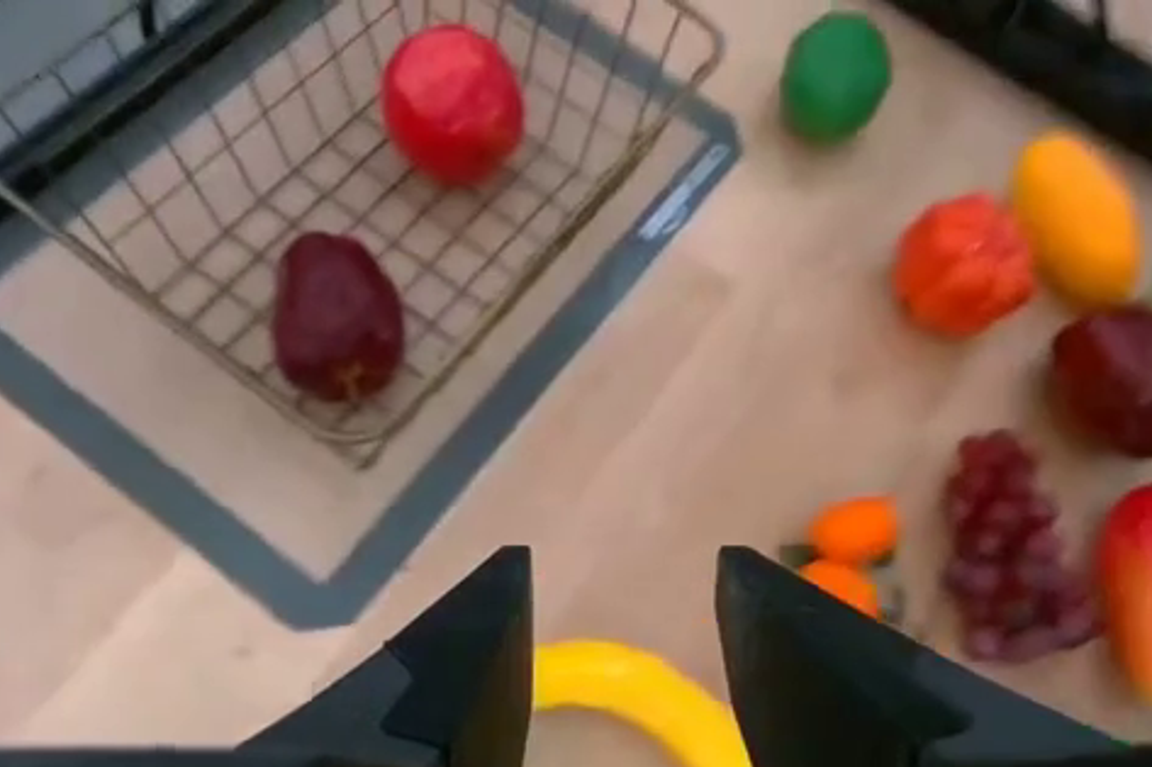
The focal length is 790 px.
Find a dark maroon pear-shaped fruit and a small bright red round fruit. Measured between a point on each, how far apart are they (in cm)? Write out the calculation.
Dark maroon pear-shaped fruit: at (337, 327), depth ≈ 37.3 cm
Small bright red round fruit: at (451, 84), depth ≈ 42.0 cm
Difference across the image ≈ 14.5 cm
Depth difference = 42.0 - 37.3 = 4.7 cm
Straight-line distance = √(difference across the image² + depth difference²) = √(14.5² + 4.7²) = 15.2 cm
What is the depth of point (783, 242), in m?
0.50
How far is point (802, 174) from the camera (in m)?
0.52
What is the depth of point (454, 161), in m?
0.43
